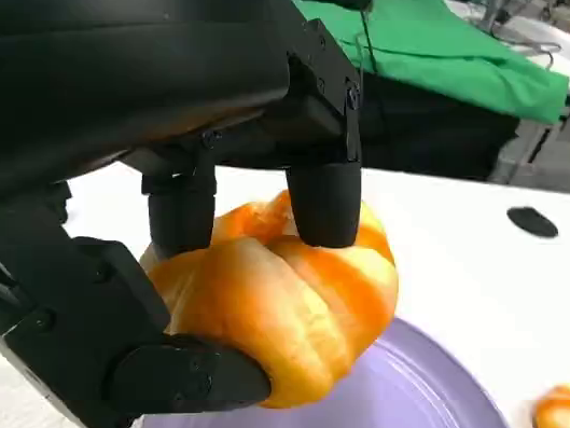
measured depth of the spot at pixel column 148, row 321	8.9 centimetres.
far object the spot at pixel column 512, row 215 vs the spot at pixel column 568, row 271	The spot at pixel column 512, row 215.
lens-to-spot at pixel column 367, row 411 distance	25.1 centimetres.
estimated depth of the spot at pixel column 469, row 204	48.3 centimetres.
deeper of the spot at pixel column 522, row 333 and the spot at pixel column 541, row 286	The spot at pixel column 541, row 286.
distance the spot at pixel column 148, row 321 to the spot at pixel column 541, row 286	39.6 centimetres.
